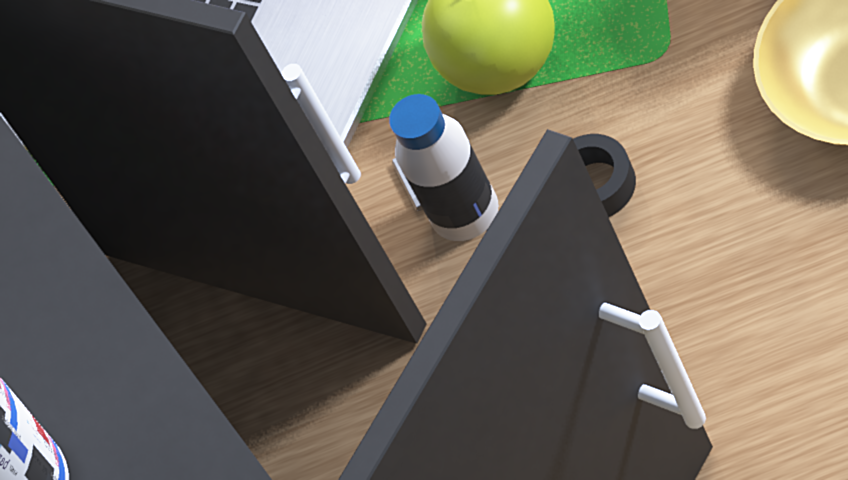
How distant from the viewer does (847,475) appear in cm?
169.3

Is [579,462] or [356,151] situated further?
[356,151]

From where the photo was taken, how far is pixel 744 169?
181.4 cm

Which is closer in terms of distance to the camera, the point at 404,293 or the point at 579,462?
the point at 579,462

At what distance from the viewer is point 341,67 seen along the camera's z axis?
1.923m

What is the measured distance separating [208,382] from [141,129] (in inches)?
8.00

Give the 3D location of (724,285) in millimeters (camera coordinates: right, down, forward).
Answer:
(174, 26, 1778)

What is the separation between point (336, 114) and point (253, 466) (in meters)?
0.526

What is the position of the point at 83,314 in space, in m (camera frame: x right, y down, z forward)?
(-0.164, 0.036, 1.483)

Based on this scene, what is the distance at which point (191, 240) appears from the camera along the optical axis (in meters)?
1.825

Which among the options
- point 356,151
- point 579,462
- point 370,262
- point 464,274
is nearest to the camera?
point 464,274

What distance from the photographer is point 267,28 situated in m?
1.956

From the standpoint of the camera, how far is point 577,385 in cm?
154.7

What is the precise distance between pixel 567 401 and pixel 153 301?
42.1 cm

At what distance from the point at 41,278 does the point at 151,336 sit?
7.3 centimetres

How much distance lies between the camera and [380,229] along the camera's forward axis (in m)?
1.867

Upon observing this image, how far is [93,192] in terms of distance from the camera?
182.6cm
